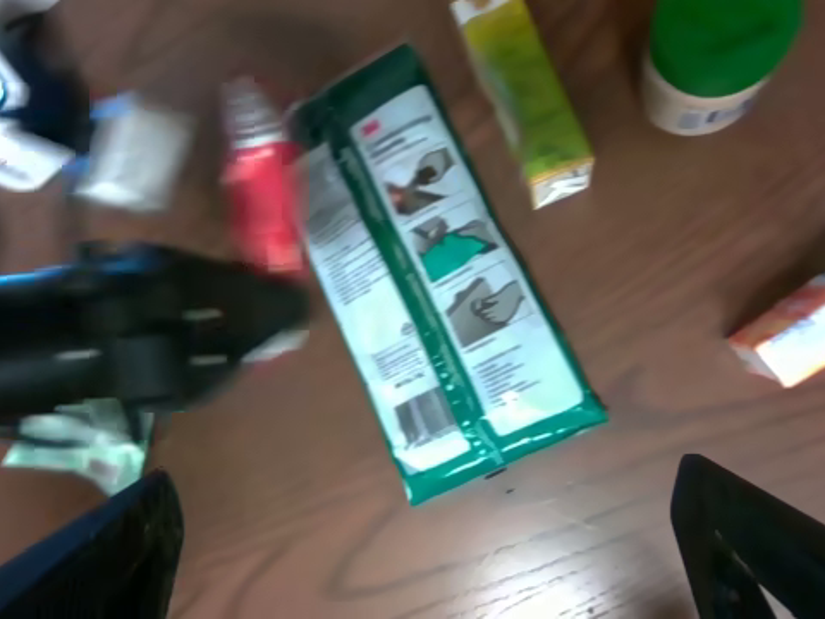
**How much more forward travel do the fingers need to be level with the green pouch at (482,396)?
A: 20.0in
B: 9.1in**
B

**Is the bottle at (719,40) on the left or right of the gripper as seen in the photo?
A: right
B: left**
A

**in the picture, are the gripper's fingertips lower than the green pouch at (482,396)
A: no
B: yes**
B

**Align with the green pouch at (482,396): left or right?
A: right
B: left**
A

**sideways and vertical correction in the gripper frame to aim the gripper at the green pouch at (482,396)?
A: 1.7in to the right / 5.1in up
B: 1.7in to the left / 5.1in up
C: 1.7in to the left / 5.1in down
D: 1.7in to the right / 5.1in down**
D

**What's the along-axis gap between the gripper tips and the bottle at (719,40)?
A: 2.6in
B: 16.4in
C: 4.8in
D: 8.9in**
D

